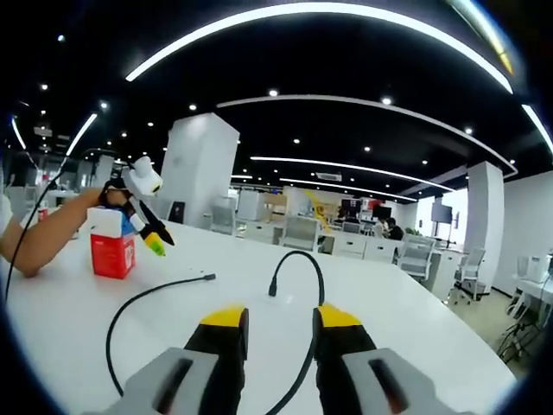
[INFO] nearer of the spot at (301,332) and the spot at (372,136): The spot at (301,332)
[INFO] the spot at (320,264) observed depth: 2.3 feet
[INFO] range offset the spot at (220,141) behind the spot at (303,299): 9.0 feet
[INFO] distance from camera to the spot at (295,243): 7.3 feet
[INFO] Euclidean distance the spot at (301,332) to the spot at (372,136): 13.0 feet
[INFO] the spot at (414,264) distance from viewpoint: 5.8 feet
